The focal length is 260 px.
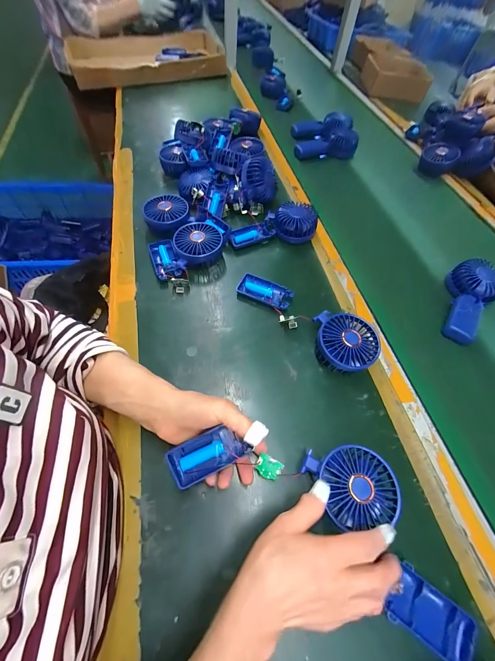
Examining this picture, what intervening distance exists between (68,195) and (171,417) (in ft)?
4.41

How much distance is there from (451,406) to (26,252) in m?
1.54

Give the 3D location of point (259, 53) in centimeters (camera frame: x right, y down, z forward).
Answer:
(5.7, -131.7, 125.0)

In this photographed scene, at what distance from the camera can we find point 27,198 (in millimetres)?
1171

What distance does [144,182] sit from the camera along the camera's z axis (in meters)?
0.65

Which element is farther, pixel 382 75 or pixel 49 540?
pixel 382 75

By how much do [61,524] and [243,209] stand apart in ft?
1.73

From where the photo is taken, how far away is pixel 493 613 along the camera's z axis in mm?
270

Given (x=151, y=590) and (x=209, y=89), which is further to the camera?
(x=209, y=89)

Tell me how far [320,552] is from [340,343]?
243 mm

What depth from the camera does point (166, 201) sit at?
51.3 cm

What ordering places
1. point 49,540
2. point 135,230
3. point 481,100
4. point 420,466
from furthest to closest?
point 481,100, point 135,230, point 420,466, point 49,540

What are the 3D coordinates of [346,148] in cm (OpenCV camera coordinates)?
(27.2, -50.3, 72.6)

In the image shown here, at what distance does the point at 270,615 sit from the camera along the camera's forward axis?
0.659 ft

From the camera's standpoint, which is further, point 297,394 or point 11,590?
point 297,394

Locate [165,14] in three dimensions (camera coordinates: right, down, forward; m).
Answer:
(-0.354, -1.365, 1.135)

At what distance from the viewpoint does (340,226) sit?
79.5cm

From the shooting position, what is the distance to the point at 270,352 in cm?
40.1

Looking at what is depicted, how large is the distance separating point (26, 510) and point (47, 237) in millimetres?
1330

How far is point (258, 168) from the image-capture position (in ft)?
1.74

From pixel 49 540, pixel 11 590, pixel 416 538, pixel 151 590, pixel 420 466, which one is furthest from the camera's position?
pixel 420 466

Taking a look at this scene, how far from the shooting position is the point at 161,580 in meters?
0.27

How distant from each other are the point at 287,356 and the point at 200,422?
0.18 meters
